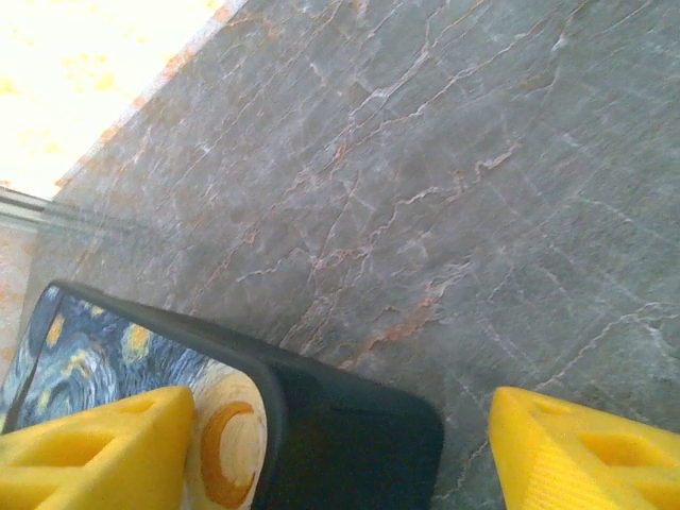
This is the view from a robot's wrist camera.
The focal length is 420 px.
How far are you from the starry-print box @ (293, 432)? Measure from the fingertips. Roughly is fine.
2cm
